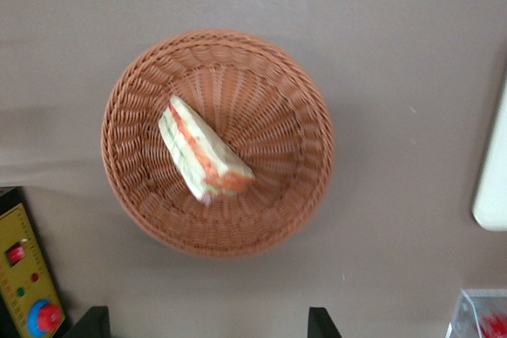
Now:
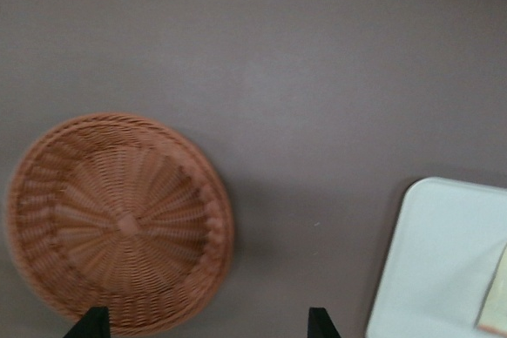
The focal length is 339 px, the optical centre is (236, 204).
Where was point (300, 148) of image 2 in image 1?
[388, 28]
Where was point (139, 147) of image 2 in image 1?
[216, 67]
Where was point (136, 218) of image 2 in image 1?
[226, 143]
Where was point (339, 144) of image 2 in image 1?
[433, 11]
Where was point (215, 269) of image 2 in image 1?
[319, 176]
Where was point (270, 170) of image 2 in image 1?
[357, 61]
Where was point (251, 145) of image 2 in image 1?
[333, 37]
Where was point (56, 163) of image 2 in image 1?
[137, 103]
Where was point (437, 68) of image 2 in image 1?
out of view
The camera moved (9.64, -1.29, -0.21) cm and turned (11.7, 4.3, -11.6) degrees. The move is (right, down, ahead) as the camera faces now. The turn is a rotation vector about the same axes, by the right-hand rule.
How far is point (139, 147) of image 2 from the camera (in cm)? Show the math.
Match in image 1: (216, 67)
Lens distortion: small
Without the rotation = (216, 67) rotated by (-11.7, -4.3, 11.6) degrees = (212, 138)
Shift in x = 212 - 139 = 73 px
Pixels from centre = 212 - 236 = -24 px
Depth = (focal length · move right - pixels from centre · move ahead) / shift = (339 · 9.64 - (-24) · (-0.21)) / 73 = (3267.96 - 5.04) / 73 = 3262.92 / 73 = 44.7 cm
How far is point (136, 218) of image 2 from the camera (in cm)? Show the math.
Match in image 1: (226, 143)
Lens distortion: small
Without the rotation = (226, 143) rotated by (-11.7, -4.3, 11.6) degrees = (206, 209)
Shift in x = 206 - 136 = 70 px
Pixels from centre = 206 - 236 = -30 px
Depth = (focal length · move right - pixels from centre · move ahead) / shift = (339 · 9.64 - (-30) · (-0.21)) / 70 = (3267.96 - 6.3) / 70 = 3261.66 / 70 = 46.6 cm
